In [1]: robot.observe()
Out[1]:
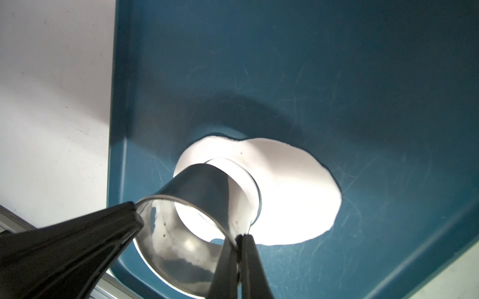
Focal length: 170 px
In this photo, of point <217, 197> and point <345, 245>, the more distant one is point <345, 245>.
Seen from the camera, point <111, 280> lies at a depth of 26.7 centimeters.
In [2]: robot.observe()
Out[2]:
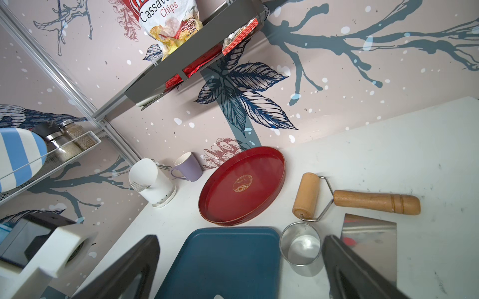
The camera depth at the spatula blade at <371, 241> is 26.4 centimeters.
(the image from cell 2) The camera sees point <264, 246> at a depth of 33.9 centimeters.
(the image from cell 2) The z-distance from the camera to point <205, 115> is 63.9 centimeters.
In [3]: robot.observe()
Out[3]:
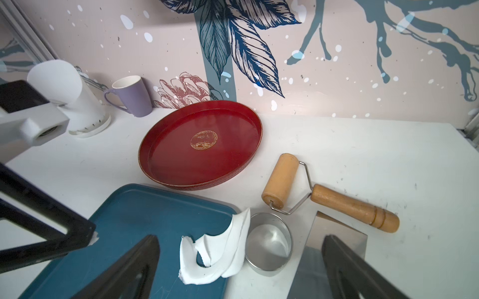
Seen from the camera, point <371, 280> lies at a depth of 6.4 centimeters.
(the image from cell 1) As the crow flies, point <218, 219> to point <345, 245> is 11.3 centimeters.
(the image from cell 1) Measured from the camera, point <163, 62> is 13.1 centimeters away.
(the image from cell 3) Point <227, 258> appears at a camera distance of 22.5 centimeters.
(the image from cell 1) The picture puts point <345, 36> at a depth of 9.7 centimeters.
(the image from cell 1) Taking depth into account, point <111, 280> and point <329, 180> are 35.4 centimeters apart.
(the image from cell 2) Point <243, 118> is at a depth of 60.3 centimeters.
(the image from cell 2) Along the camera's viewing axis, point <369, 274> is 6.9 centimeters out.
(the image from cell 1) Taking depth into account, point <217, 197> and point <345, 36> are 11.3 centimeters apart.
